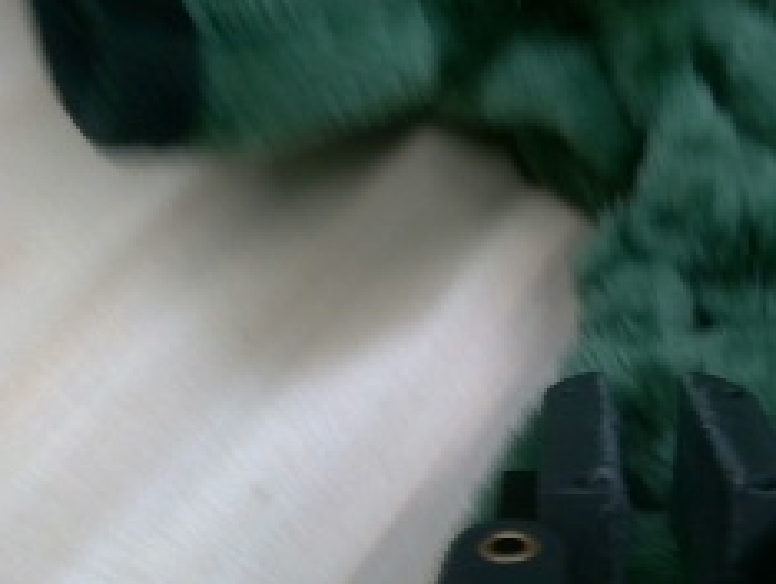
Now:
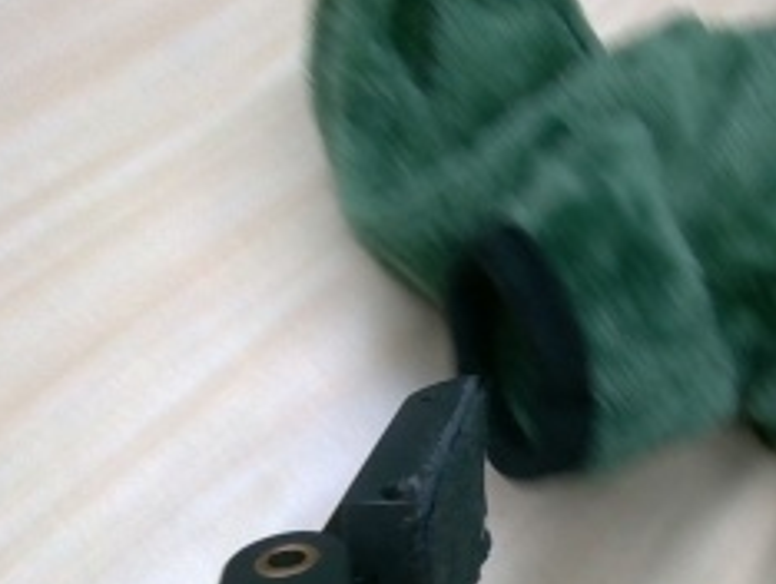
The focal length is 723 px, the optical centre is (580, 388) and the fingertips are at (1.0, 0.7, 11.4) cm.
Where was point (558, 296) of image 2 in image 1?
out of view
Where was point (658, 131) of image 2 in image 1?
out of view
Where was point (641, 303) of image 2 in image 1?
out of view
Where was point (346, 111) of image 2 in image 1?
out of view
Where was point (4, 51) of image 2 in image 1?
out of view
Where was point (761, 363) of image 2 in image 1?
[486, 39]
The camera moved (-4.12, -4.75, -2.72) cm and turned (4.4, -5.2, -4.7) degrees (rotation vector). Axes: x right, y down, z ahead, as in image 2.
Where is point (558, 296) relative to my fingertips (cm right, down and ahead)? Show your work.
In image 1: out of view, so can't triangulate
Estimated depth ~ 13.7 cm
Right of the camera = (x - centre x) * depth / focal length = (558 - 580) * 13.7 / 723 = -0.4 cm
Down from the camera = (y - centre y) * depth / focal length = (296 - 388) * 13.7 / 723 = -1.7 cm
Offset = (right, down, depth) - fingertips = (-0.4, -1.7, 13.7) - (1.0, 0.7, 11.4) = (-1.4, -2.4, 2.3) cm
Would closing now pinch that exact spot? no
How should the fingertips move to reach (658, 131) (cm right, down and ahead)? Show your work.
In image 1: out of view, so can't triangulate
Estimated depth ~ 15.5 cm
Right of the camera = (x - centre x) * depth / focal length = (658 - 580) * 15.5 / 723 = 1.7 cm
Down from the camera = (y - centre y) * depth / focal length = (131 - 388) * 15.5 / 723 = -5.5 cm
Offset = (right, down, depth) - fingertips = (1.7, -5.5, 15.5) - (1.0, 0.7, 11.4) = (0.7, -6.2, 4.1) cm
Would closing now pinch that exact spot? no
